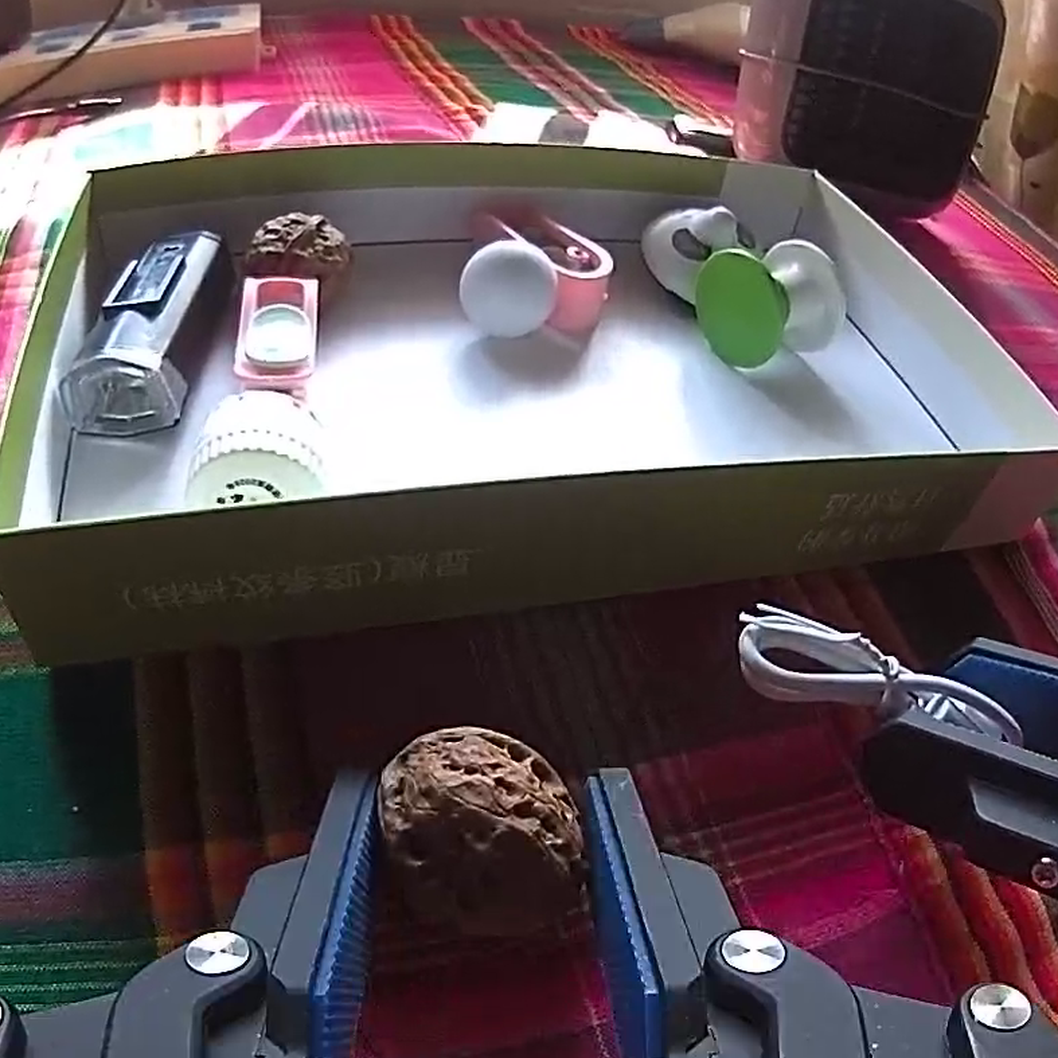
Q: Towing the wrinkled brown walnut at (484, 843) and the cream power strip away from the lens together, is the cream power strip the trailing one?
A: No
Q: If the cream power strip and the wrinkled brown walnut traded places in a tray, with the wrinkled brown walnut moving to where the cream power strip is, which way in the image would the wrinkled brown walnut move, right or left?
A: Left
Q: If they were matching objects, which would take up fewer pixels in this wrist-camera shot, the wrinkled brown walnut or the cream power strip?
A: The cream power strip
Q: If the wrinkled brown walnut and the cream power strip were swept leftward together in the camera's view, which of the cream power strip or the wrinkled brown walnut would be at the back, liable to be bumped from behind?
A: The wrinkled brown walnut
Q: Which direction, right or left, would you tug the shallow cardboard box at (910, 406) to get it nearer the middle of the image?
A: Left
